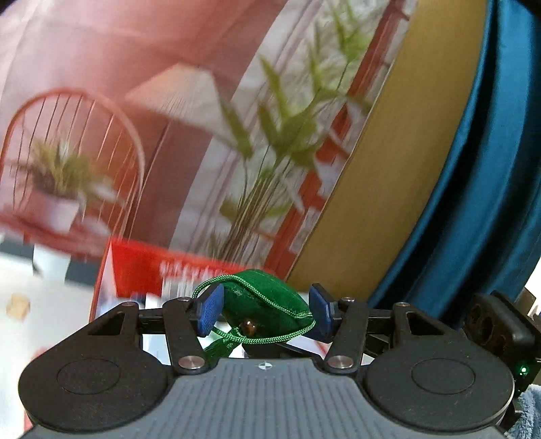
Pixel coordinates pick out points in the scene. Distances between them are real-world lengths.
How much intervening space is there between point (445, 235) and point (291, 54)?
2.390 feet

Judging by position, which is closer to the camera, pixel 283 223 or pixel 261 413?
pixel 261 413

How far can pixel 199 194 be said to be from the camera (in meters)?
0.561

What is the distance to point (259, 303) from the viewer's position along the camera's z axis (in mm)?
146

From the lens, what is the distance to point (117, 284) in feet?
1.105

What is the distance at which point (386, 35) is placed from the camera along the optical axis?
0.537 m

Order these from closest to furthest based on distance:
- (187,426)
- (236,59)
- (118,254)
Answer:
(187,426)
(118,254)
(236,59)

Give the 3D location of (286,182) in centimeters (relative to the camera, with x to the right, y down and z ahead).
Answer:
(5.1, -10.8, 63.3)

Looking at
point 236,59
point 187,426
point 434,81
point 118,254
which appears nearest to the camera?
point 187,426

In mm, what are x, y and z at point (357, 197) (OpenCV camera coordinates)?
(281, -85, 735)

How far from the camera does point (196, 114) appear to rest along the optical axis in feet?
1.582

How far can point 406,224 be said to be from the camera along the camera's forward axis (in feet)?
2.698

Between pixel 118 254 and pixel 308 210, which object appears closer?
pixel 118 254

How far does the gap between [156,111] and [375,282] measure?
0.893 meters

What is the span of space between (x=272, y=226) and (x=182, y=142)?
320 mm

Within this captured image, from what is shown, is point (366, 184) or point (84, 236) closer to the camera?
point (84, 236)

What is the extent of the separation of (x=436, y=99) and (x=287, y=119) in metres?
0.607

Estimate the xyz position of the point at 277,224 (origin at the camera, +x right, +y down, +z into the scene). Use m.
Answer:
(0.030, -0.001, 0.676)

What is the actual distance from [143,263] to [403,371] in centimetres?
37.0

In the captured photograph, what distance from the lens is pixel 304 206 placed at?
684 millimetres

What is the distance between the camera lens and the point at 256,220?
0.645m

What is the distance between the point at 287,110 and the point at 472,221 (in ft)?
2.220

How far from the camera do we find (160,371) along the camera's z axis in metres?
0.051
